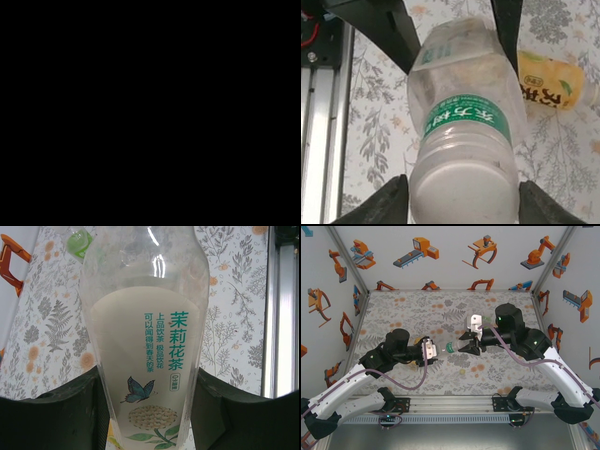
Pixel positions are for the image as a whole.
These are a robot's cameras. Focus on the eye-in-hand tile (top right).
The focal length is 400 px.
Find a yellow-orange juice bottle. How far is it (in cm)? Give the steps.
Pixel: (549, 85)
Edge pixels: (551, 106), (564, 63)
Span in the image = √((564 - 551)² + (106 - 63)²) = 45 px
Actual span ≈ 5.7 cm
Distance from the camera = focal length · actual span / span in the image = 400 · 5.7 / 45 = 50.7 cm
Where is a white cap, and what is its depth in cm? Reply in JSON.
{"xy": [463, 200], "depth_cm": 13.8}
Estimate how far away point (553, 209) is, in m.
0.111
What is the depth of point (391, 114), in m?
0.525
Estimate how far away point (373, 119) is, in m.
0.519
